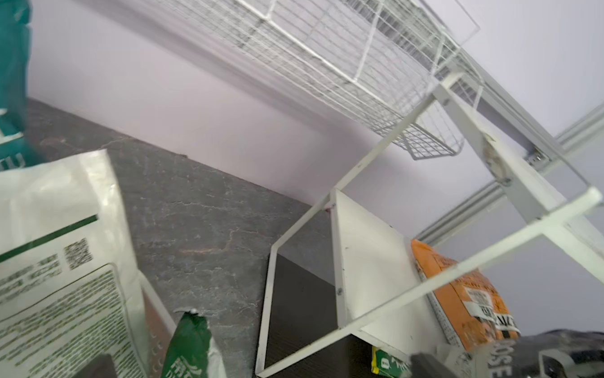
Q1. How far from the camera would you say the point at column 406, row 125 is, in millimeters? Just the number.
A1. 392

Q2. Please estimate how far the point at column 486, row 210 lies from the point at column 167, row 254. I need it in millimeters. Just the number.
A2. 778

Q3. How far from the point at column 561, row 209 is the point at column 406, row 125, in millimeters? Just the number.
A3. 209

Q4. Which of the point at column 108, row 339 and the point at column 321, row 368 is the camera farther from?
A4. point at column 321, row 368

